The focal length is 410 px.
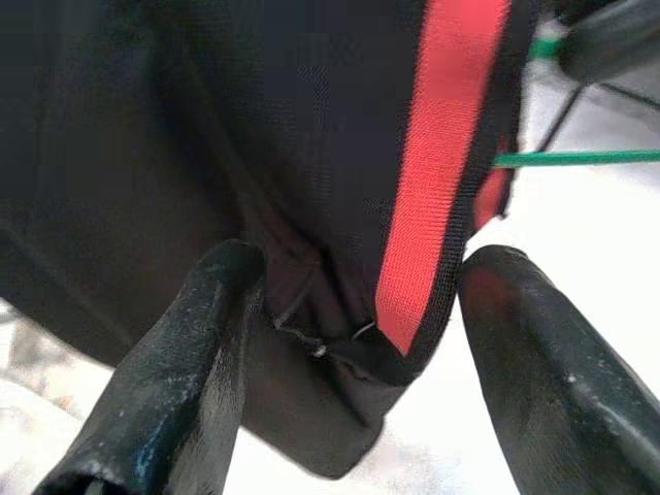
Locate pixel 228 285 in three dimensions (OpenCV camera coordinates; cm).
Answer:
(-1.9, 0.7, 7.6)

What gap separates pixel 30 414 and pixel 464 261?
3.378 ft

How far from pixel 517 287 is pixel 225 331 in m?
0.05

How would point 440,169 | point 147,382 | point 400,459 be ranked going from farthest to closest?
point 400,459
point 440,169
point 147,382

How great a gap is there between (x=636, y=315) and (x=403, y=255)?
832 mm

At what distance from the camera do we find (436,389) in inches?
28.05

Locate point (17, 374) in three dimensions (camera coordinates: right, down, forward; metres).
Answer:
(-0.665, 0.267, 0.868)

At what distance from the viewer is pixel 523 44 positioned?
75 mm

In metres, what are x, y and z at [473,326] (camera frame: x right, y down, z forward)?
(0.031, 0.017, 0.089)

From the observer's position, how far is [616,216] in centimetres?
82.6

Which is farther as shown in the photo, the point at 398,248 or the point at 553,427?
the point at 398,248

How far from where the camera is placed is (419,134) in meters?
0.09

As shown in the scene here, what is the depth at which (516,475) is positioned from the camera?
0.239ft

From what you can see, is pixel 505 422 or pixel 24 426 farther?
pixel 24 426

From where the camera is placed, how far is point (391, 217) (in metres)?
0.10

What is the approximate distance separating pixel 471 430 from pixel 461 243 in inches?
26.76

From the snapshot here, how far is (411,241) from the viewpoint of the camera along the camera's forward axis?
101 mm

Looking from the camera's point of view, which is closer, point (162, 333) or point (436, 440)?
point (162, 333)

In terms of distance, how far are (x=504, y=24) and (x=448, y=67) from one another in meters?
0.01

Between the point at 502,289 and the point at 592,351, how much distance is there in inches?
0.82

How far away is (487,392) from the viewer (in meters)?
0.08

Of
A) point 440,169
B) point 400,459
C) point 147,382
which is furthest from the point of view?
point 400,459

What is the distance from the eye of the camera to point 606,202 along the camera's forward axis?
83.8 cm
